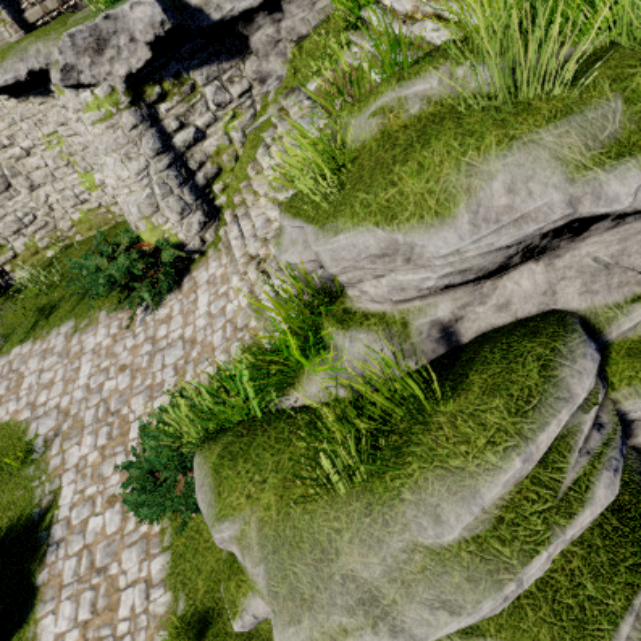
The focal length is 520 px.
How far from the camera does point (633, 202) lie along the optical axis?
318 cm

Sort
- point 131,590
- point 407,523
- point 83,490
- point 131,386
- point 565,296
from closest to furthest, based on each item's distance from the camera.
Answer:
point 407,523 < point 565,296 < point 131,590 < point 83,490 < point 131,386

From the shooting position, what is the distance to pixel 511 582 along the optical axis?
3.12m

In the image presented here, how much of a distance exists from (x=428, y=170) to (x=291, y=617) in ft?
10.8

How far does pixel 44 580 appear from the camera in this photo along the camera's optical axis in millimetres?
7763

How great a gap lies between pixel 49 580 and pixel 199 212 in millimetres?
6983

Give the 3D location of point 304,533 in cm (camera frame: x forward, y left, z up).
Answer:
(368, 9, -152)

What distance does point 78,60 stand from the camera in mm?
9757

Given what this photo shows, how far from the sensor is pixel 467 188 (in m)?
3.45

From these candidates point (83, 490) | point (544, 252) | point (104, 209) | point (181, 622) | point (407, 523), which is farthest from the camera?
point (104, 209)

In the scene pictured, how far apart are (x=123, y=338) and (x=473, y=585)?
9120mm

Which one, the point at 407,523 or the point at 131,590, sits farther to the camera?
the point at 131,590

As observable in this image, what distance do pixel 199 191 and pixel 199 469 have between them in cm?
748

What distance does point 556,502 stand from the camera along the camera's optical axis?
3.27 metres

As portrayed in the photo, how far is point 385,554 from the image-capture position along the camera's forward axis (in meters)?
3.35

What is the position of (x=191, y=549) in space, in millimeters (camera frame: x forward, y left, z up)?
(6859, 1620, -2980)

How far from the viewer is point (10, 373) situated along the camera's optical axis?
12.0 m

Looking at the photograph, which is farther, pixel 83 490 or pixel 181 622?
pixel 83 490

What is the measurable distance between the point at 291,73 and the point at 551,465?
9849mm

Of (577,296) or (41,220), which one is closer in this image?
(577,296)

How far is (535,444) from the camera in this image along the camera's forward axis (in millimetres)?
3319

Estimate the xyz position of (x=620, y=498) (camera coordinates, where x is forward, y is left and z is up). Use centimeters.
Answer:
(372, -234, -138)

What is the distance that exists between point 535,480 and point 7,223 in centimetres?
1646
